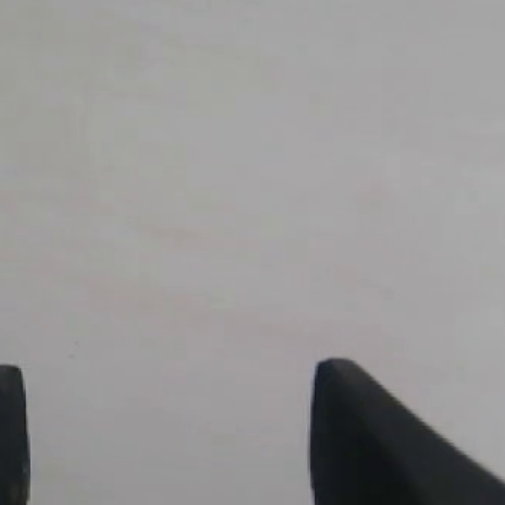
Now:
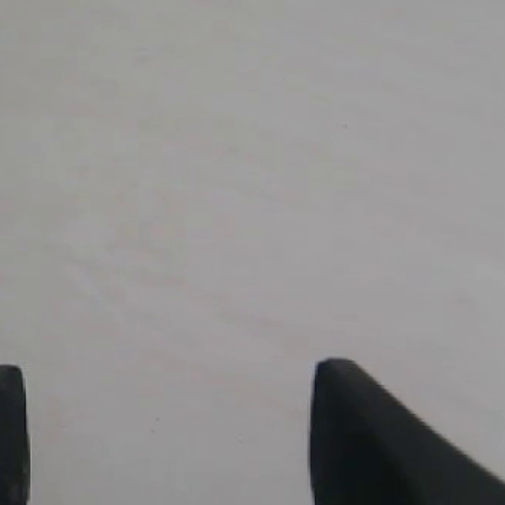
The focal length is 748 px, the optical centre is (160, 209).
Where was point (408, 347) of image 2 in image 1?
[326, 242]
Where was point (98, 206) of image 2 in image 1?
out of view
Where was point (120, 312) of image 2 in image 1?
[31, 238]
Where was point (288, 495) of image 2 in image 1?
[217, 400]
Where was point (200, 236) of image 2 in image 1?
[107, 151]
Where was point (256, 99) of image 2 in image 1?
[153, 1]
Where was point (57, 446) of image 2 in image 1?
out of view
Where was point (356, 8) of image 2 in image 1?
out of view
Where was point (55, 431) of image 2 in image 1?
out of view
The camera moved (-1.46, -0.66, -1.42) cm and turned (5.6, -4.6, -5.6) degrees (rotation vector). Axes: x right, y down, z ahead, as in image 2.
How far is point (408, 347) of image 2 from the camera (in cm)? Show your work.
Match in image 1: (326, 242)
Lens distortion: small
With the camera's turn undone = (326, 242) rotated by (-5.6, 4.6, 5.6) degrees = (385, 337)
Parallax in x = 385 - 408 = -23 px
Pixels from centre = 385 - 160 = 225 px
Depth = (focal length * move right - pixels from centre * move ahead) / parallax = (748 * (-1.46) - 225 * (-1.42)) / (-23) = (-1092.08 - (-319.5)) / (-23) = -772.58 / (-23) = 33.6 cm
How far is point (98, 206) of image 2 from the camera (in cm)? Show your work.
Match in image 1: out of view, so can't triangulate
Depth by eye ≈ 34.8 cm
